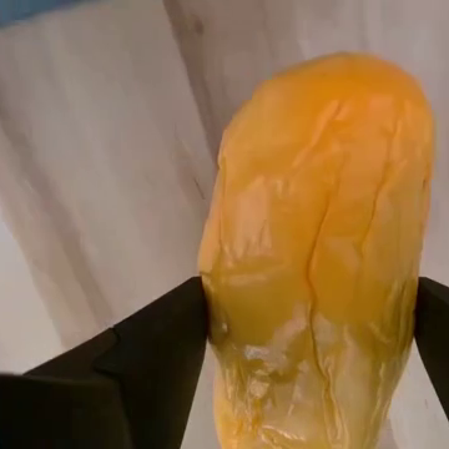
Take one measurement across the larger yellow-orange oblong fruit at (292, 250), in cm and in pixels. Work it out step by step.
True size ≈ 5.0 cm
Edge pixels: (203, 240), (418, 265)
Apparent size = √((418 − 203)² + (265 − 240)²) = 216 px
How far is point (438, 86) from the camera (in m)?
0.16
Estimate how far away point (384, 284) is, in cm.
8.6
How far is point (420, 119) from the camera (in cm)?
8.5
